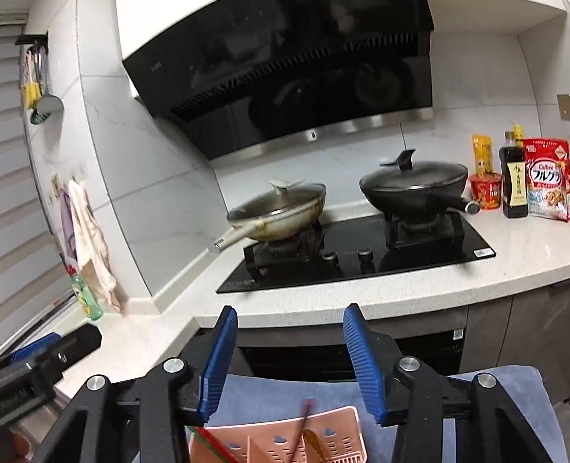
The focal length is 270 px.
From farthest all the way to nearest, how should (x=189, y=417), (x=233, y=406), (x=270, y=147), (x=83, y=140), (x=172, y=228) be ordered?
(x=270, y=147) > (x=172, y=228) > (x=83, y=140) > (x=233, y=406) > (x=189, y=417)

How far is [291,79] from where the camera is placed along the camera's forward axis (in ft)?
2.55

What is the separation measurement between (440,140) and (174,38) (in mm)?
961

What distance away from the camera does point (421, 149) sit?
0.91m

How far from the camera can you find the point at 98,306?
2.698 ft

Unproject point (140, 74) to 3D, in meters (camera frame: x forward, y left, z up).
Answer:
(0.674, 0.458, 0.502)

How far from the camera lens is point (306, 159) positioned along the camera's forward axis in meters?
1.04

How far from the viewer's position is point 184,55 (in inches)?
24.93

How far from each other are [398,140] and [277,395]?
0.92 metres

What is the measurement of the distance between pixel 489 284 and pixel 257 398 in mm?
510

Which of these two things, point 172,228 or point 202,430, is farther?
point 172,228

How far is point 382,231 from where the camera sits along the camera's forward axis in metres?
0.83

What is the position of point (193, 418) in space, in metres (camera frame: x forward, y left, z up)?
(0.064, 0.028, -0.055)

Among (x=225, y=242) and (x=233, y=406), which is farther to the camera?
(x=225, y=242)

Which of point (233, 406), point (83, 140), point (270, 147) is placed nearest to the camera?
point (233, 406)

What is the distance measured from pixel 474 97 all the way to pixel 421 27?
1.516 feet

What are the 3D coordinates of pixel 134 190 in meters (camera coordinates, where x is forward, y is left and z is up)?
(0.718, 0.446, 0.125)

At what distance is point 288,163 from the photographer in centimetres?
106.7

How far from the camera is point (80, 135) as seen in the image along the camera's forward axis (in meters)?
0.58

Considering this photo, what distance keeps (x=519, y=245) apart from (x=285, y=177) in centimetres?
87.2

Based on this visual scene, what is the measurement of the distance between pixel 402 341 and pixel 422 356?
7.8cm

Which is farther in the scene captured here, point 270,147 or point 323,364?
point 270,147

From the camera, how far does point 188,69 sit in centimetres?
66.6
